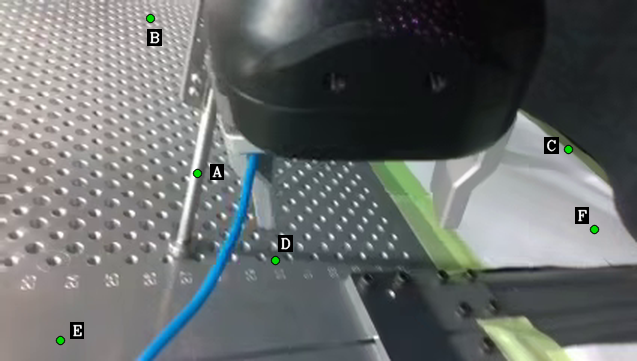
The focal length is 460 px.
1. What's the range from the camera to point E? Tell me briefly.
8.7in.
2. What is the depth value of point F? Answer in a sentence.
I'd say 20.9in.
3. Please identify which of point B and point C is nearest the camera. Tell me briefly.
Point B, it seems.
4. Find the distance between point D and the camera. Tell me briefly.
Roughly 12.2in.
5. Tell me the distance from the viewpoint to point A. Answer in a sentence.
The camera is 10.1in from point A.
